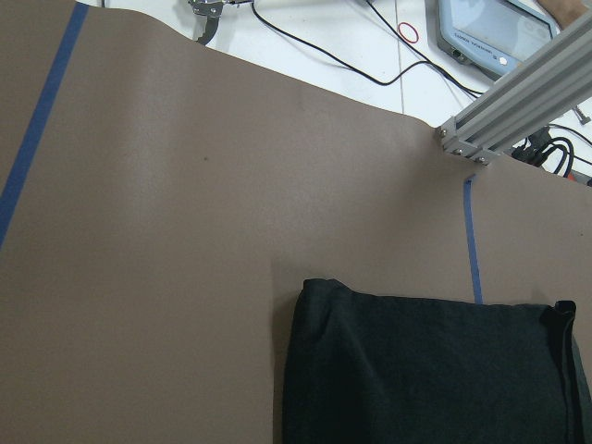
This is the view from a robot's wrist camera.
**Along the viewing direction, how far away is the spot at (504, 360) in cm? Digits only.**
39.4

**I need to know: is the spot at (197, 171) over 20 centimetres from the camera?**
yes

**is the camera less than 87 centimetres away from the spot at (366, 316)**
yes

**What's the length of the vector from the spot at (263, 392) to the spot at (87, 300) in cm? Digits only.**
13.3

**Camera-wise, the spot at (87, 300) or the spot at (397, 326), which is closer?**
spot at (87, 300)

